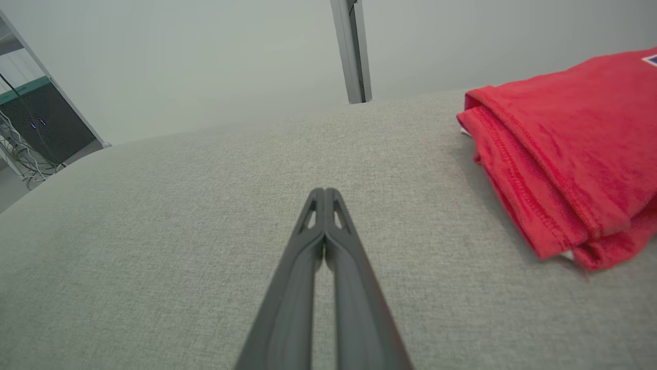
Operator: Along the viewing direction, how far away is point (376,172)? In mm, please. A rough figure will do. Just the number.
Robot: 226
Operator: need distance point (160,226) to point (555,35)
In mm, please. A rough figure will do. Just the number.
Robot: 775
Operator: camera to point (526,263) distance pls
In mm, please. A rough figure will do. Just the number.
Robot: 139
Operator: Let me know the depth of point (385,166). In mm, please. A rough figure will do. Just the number.
Robot: 231
